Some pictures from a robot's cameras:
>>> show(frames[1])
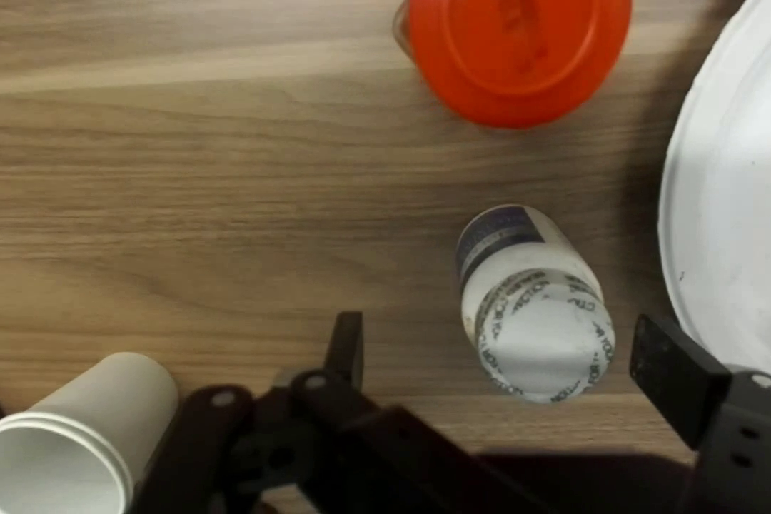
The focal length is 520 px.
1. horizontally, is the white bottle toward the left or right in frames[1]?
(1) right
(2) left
1
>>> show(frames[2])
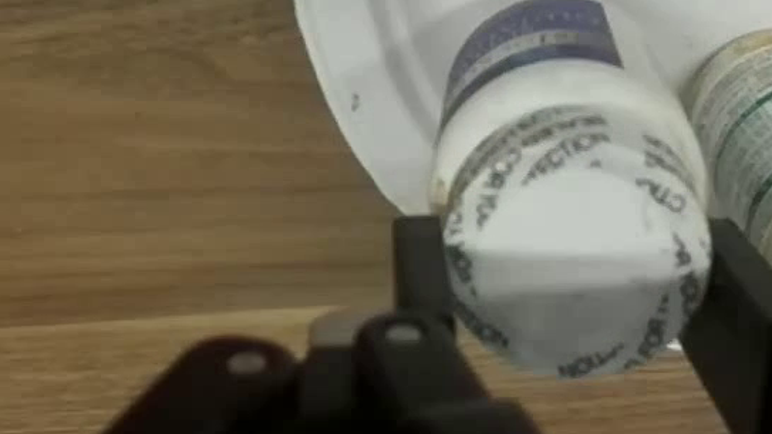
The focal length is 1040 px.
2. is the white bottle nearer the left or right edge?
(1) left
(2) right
2
